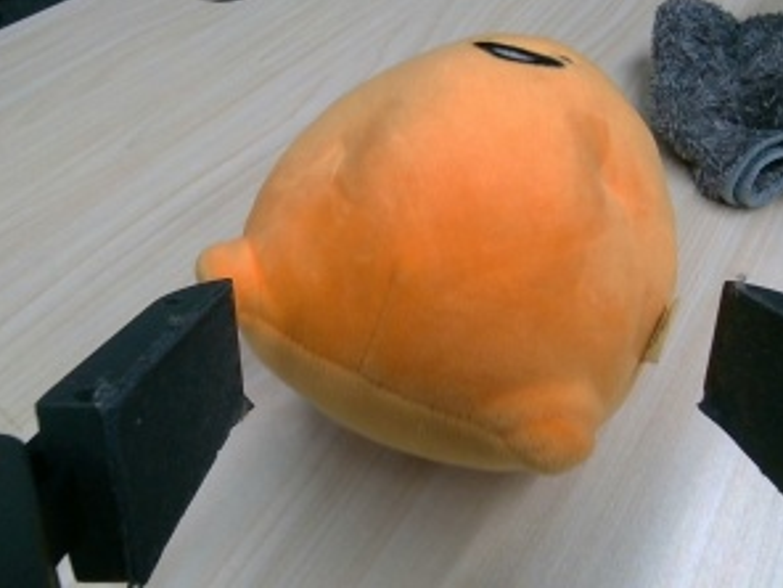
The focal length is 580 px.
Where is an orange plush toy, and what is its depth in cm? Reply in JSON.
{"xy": [448, 263], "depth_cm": 10.9}
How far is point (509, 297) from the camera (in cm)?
11.0
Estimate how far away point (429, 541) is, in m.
0.18
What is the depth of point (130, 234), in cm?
26.6
